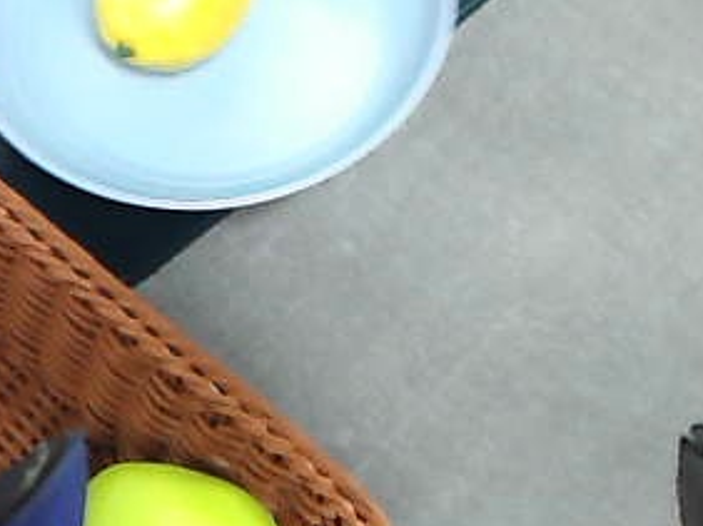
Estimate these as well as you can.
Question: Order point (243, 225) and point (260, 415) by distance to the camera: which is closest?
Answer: point (260, 415)

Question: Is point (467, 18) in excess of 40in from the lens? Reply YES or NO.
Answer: NO

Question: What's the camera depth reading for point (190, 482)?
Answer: about 13.8in

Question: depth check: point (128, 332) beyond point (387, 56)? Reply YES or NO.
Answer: NO

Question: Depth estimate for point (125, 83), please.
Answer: about 19.7in

